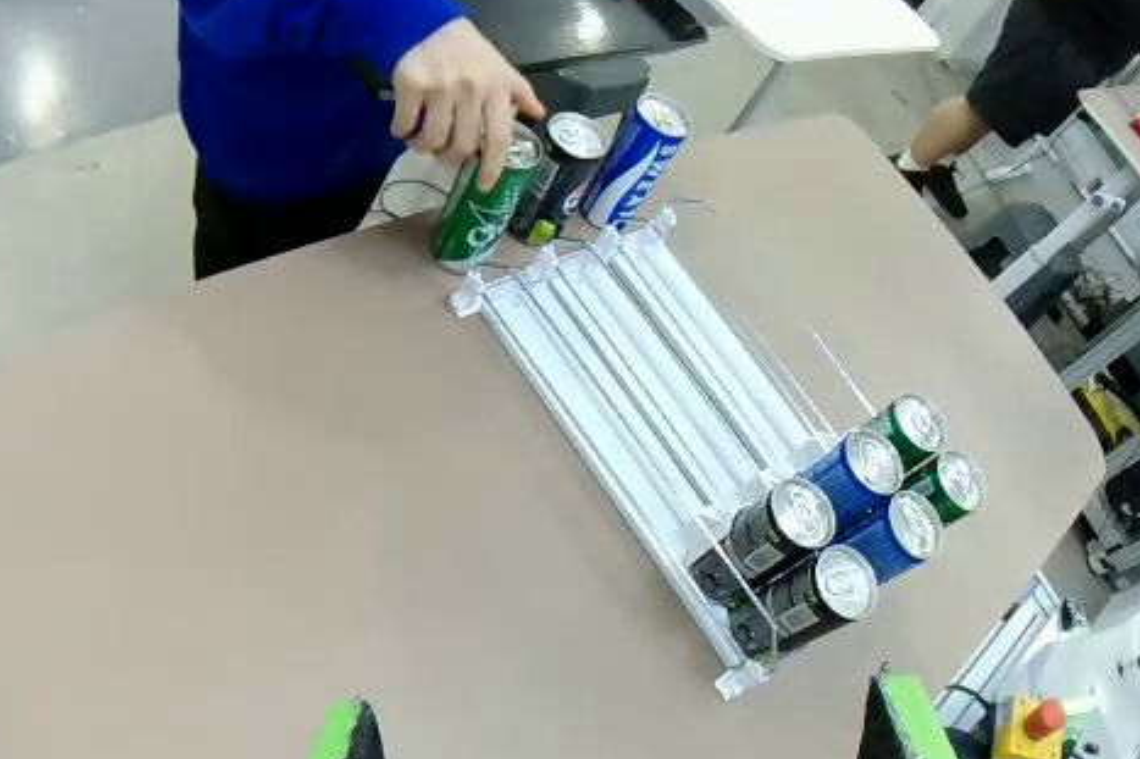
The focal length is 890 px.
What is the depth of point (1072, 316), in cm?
265.1
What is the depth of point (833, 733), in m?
0.66
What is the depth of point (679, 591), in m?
0.66
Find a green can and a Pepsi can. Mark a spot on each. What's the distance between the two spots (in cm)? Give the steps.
Green can: pixel (914, 425), depth ≈ 63.0 cm
Pepsi can: pixel (860, 474), depth ≈ 58.7 cm
Offset in the image plane ≈ 6.9 cm
Depth offset = 63.0 − 58.7 = 4.3 cm
Straight-line distance = √(offset in the image plane² + depth offset²) = √(6.9² + 4.3²) = 8.1 cm
